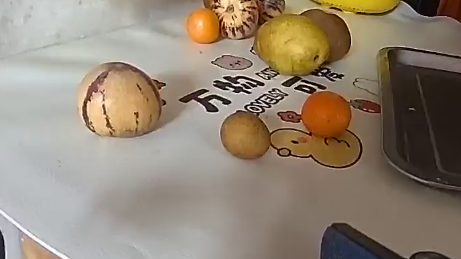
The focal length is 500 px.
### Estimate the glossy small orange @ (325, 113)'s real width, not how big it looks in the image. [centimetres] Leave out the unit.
3.5

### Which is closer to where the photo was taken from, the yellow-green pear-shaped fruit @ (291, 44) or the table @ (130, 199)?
table

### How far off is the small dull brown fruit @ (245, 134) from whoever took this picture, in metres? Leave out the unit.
0.281

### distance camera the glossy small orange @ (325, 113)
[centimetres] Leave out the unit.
31.5

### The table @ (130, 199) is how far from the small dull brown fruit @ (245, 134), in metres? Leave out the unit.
0.078

